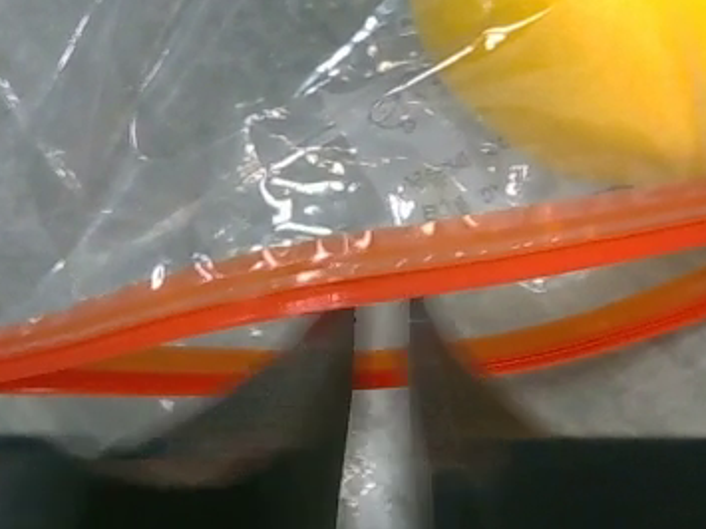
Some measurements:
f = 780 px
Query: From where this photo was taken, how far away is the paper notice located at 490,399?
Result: I can't tell, because I don't see any paper notice.
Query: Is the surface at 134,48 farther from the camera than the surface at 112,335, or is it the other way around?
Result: I'd go with the surface at 134,48.
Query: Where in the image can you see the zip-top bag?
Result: 134,36
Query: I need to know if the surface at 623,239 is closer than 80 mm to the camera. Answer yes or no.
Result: No.
